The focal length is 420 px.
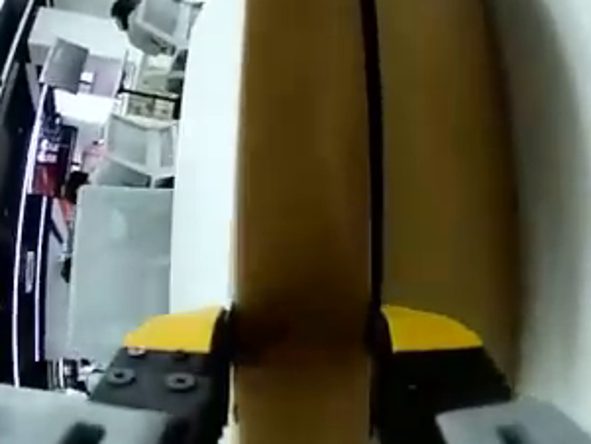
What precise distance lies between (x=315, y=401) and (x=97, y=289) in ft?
3.18

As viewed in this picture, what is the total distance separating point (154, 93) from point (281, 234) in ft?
12.52

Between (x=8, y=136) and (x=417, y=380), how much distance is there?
594.8 cm

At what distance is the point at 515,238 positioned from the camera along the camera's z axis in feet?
0.60

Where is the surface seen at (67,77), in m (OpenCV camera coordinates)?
(-1.910, -1.111, 2.908)

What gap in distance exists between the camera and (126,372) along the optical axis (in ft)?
0.27

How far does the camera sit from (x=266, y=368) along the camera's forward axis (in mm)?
121

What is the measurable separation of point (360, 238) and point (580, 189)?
0.356 ft

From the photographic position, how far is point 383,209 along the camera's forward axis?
147 millimetres

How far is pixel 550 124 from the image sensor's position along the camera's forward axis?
0.16 metres

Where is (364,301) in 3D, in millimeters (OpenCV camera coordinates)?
(21, 25, 126)

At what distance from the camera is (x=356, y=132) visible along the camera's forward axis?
128 millimetres

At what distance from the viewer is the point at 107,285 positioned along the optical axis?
37.44 inches

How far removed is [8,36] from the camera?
386.8 centimetres

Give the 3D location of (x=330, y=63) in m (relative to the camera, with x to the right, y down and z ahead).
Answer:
(0.012, -0.052, 0.129)

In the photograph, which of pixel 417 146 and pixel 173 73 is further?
pixel 173 73

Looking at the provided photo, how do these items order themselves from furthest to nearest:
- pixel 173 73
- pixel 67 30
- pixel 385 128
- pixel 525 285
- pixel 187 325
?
pixel 67 30 → pixel 173 73 → pixel 525 285 → pixel 385 128 → pixel 187 325

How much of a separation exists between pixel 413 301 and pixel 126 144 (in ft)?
8.56

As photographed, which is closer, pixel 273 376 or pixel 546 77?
pixel 273 376

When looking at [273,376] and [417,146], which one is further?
[417,146]

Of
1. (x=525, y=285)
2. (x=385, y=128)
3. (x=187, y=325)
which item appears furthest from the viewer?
(x=525, y=285)

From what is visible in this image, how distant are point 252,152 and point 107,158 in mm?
2504

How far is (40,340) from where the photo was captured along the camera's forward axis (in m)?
4.83
